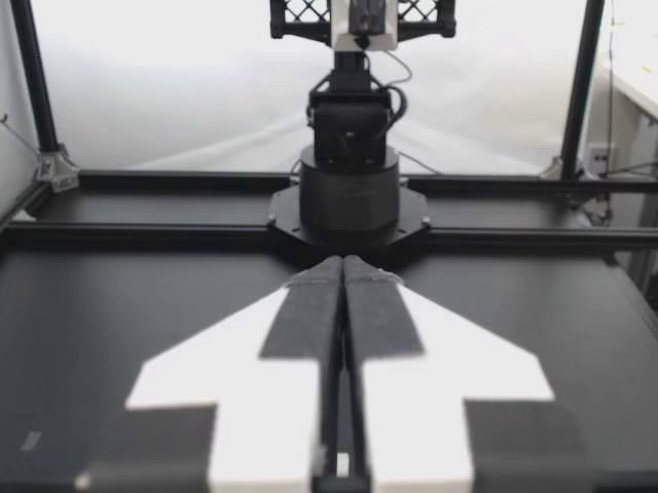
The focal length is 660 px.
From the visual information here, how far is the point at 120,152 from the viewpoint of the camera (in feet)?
3.372

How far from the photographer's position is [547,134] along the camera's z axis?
999 millimetres

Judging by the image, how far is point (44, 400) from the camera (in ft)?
1.784

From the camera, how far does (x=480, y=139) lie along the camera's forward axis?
1.012 meters

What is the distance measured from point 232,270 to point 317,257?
97 mm

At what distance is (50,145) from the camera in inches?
36.39

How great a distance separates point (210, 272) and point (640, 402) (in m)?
0.449

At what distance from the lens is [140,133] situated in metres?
1.016

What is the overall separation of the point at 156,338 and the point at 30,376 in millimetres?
112

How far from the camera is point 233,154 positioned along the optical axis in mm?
1049

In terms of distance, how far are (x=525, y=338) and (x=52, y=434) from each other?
0.418 meters

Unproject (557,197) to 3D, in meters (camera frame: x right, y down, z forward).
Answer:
(0.284, -0.062, 0.895)

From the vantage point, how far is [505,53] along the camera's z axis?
3.127ft

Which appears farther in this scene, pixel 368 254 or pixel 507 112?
pixel 507 112

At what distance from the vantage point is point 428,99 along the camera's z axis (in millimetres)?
987

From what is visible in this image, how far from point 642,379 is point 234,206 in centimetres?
53.6

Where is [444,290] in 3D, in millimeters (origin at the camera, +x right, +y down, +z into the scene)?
(101, 50, 696)

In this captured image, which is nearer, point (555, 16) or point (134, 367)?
point (134, 367)

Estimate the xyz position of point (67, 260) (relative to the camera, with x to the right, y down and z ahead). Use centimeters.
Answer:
(-32.3, 2.0, 75.0)

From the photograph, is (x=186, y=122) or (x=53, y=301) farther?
(x=186, y=122)

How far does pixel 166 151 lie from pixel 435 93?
16.86 inches
